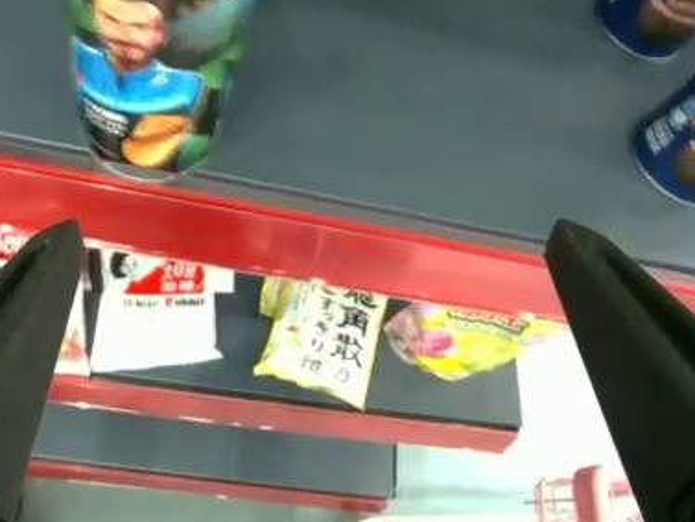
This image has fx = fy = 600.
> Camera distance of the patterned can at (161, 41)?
19.4 centimeters
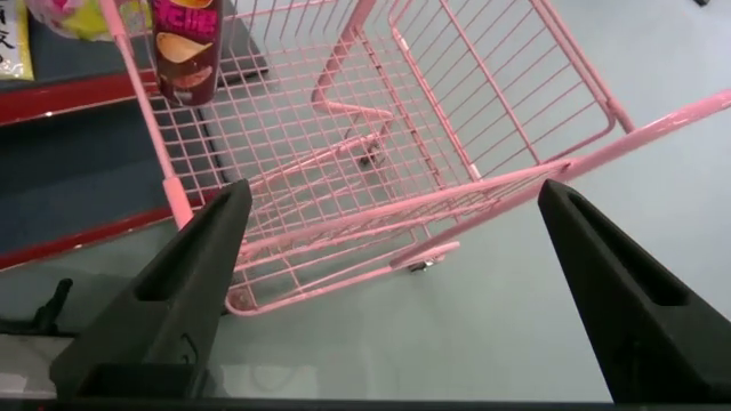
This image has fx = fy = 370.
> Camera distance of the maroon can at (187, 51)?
37.6 centimeters
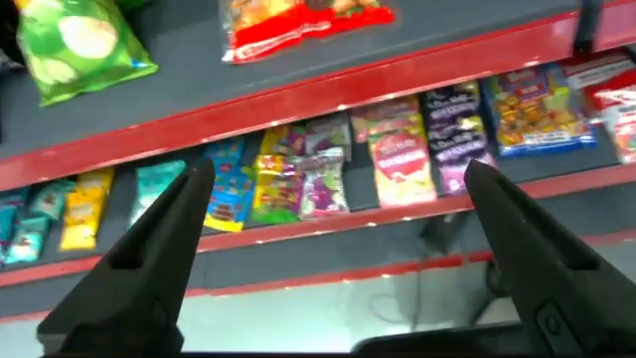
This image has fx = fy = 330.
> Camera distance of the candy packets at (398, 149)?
68.2 centimeters
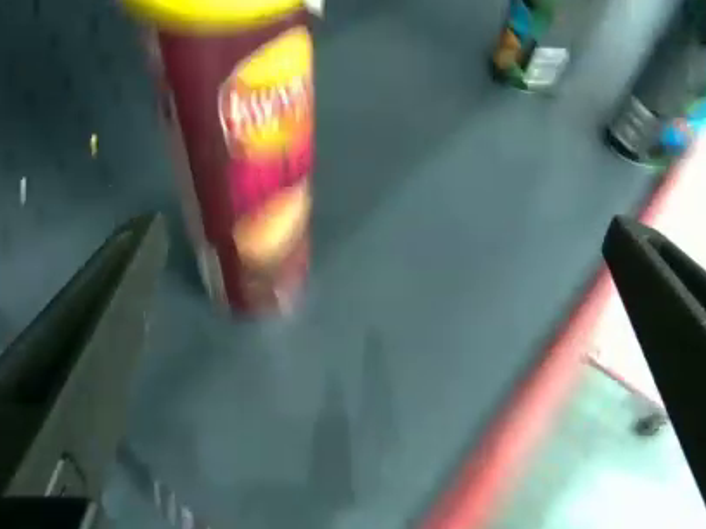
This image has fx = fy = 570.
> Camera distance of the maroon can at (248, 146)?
22.7 centimeters
